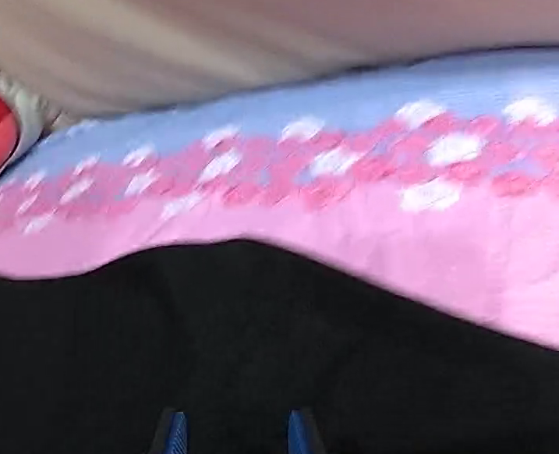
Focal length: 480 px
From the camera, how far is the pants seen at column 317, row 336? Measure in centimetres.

Looks like 18.6 centimetres.

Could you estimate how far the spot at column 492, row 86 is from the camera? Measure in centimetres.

Depth: 35.2 centimetres.

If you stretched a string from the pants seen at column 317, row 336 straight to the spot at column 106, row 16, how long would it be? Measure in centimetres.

It comes to 43.6 centimetres.

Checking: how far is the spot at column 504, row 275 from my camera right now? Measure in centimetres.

It's roughly 20.7 centimetres from the lens.

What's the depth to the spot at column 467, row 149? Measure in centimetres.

Depth: 30.0 centimetres.

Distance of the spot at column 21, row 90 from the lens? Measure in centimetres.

Roughly 64.7 centimetres from the viewpoint.

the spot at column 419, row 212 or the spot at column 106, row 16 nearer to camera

The spot at column 419, row 212 is closest.

